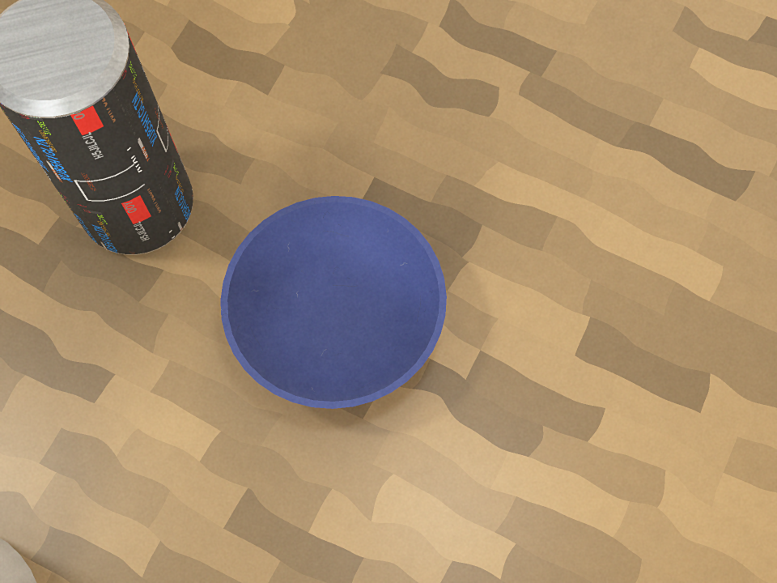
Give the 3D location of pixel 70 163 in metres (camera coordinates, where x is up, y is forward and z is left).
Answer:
(0.048, 0.409, 0.120)

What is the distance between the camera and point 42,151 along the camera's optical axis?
40.5 cm

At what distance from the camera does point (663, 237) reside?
498mm

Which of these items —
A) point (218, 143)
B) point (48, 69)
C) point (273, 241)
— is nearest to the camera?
point (48, 69)

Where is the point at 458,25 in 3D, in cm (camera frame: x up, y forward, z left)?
(13.2, 54.0, -3.5)

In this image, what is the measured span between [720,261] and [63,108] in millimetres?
293

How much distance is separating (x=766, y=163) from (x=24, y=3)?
0.334 metres

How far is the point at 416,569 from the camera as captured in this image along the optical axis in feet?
1.470

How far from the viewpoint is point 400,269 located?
482 mm

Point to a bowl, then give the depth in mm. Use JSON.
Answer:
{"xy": [333, 302], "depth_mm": 485}

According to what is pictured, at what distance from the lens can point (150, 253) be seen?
0.499 meters

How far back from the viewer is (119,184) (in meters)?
0.431

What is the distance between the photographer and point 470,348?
18.94 inches

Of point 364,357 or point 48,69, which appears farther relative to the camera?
point 364,357

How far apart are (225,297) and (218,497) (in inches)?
3.34

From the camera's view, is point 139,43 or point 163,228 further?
point 139,43

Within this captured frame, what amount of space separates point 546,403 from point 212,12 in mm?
256

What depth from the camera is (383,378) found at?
460 millimetres
